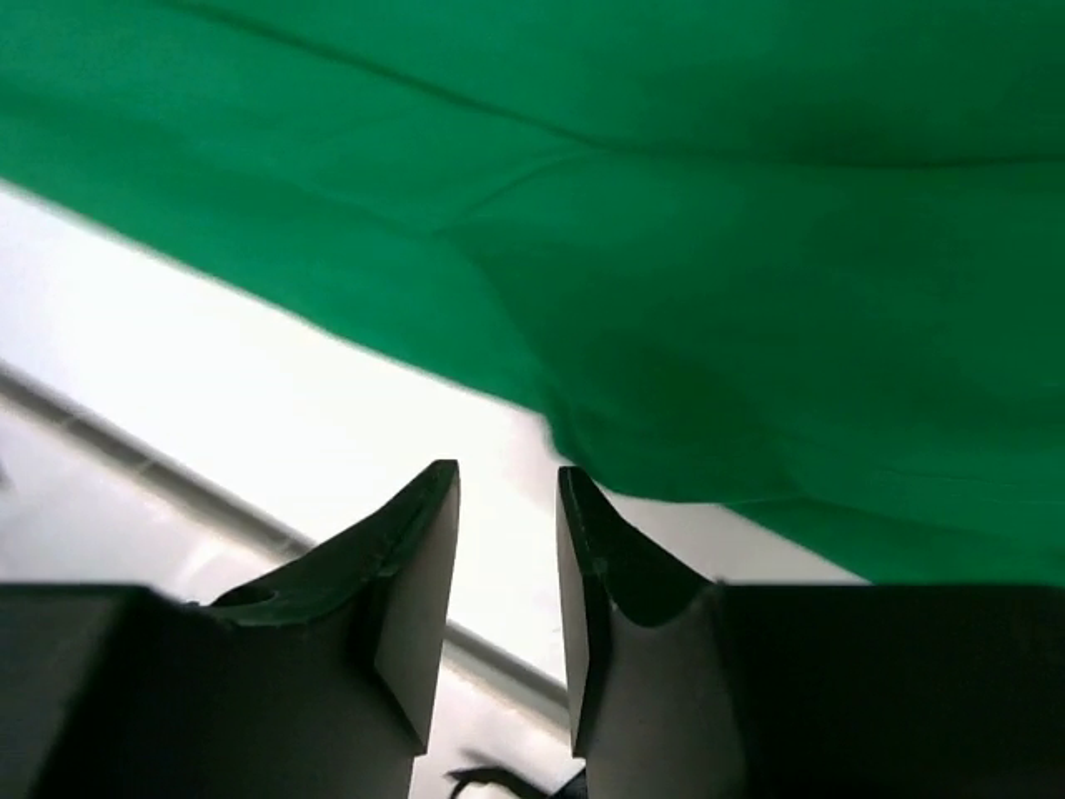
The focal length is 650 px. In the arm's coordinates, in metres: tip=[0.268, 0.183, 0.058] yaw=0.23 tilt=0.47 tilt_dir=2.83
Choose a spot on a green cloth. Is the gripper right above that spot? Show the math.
Green cloth: at (741, 237)
Going straight down, the gripper lands at: (568, 391)
Offset right in the image ~ 0.037 m
Offset up in the image ~ 0.049 m
Image right, in the arm's axes = (cos(yaw), sin(yaw)) = (cos(0.23), sin(0.23)) = (0.974, 0.228)
Image up, in the arm's axes = (-sin(yaw), cos(yaw)) = (-0.228, 0.974)
Move = offset right * image right + offset up * image up = 0.037 * (0.974, 0.228) + 0.049 * (-0.228, 0.974) = (0.025, 0.056) m
New position = tip + move = (0.268, 0.183) + (0.025, 0.056) = (0.293, 0.239) m
Distance to move = sqrt(0.025**2 + 0.056**2) = 0.061 m
Lined up (within 0.02 m)? 0.061 >= 0.02, so no
